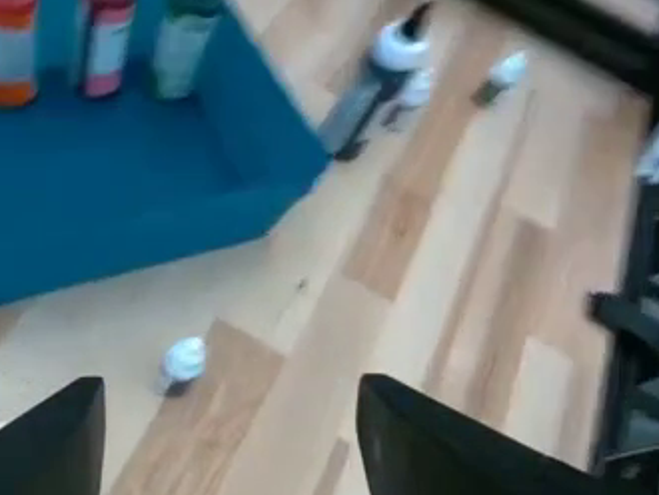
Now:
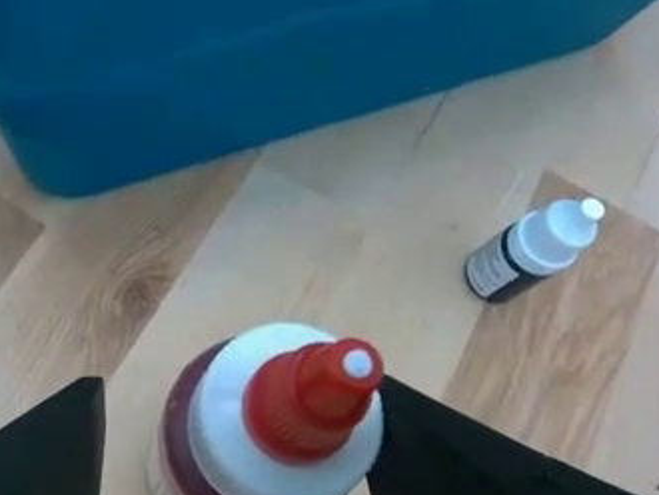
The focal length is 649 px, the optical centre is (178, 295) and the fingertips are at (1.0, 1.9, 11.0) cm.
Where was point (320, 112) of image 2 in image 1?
[73, 276]
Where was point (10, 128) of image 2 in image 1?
out of view
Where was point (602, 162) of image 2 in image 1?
[253, 312]
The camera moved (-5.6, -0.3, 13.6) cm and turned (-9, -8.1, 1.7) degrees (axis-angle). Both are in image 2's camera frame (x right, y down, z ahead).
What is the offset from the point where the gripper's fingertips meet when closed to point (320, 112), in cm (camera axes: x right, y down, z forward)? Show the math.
In image 1: (73, 276)
Lens distortion: small
Without the rotation = (73, 276) rotated by (9, 8.1, -1.7) degrees = (163, 175)
Parallax in x = 163 - 320 = -157 px
Pixels from centre = 163 - 178 = -15 px
Depth = (focal length * move right - pixels from centre * move ahead) / parallax = (649 * (-5.6) - (-15) * 13.6) / (-157) = (-3634.4 - (-204)) / (-157) = -3430.4 / (-157) = 21.8 cm
Right of the camera = (x - centre x) * depth / focal length = (320 - 178) * 21.8 / 649 = 4.8 cm
Down from the camera = (y - centre y) * depth / focal length = (112 - 295) * 21.8 / 649 = -6.1 cm
Offset = (right, down, depth) - fingertips = (4.8, -6.1, 21.8) - (1.0, 1.9, 11.0) = (3.8, -8.0, 10.8) cm
If I closed now, would that point be between the fingertips? no
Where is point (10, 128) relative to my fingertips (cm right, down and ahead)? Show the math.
In image 1: out of view, so can't triangulate
Depth ≈ 16.3 cm
Right of the camera = (x - centre x) * depth / focal length = (10 - 178) * 16.3 / 649 = -4.2 cm
Down from the camera = (y - centre y) * depth / focal length = (128 - 295) * 16.3 / 649 = -4.2 cm
Offset = (right, down, depth) - fingertips = (-4.2, -4.2, 16.3) - (1.0, 1.9, 11.0) = (-5.2, -6.1, 5.3) cm
If I closed now, would that point be between the fingertips? no
